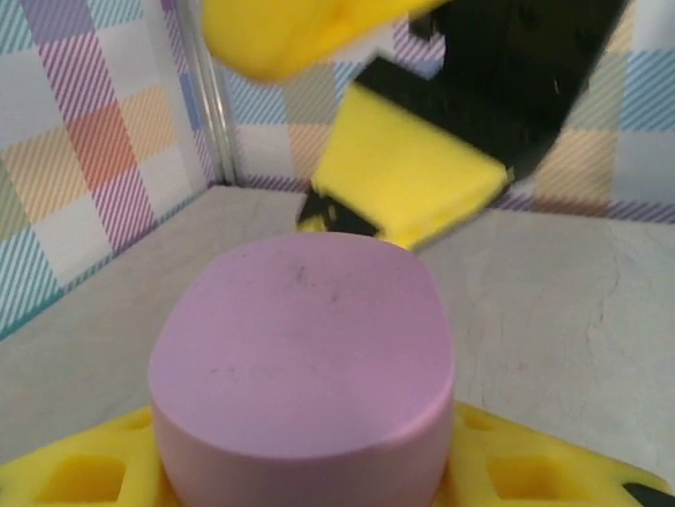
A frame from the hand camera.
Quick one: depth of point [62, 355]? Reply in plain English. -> Close to 19.3 inches.
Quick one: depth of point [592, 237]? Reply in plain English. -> Close to 22.4 inches.
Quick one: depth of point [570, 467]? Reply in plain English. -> Close to 2.6 inches.
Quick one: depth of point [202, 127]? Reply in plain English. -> Close to 32.1 inches.
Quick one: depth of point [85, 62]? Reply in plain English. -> Close to 23.9 inches.
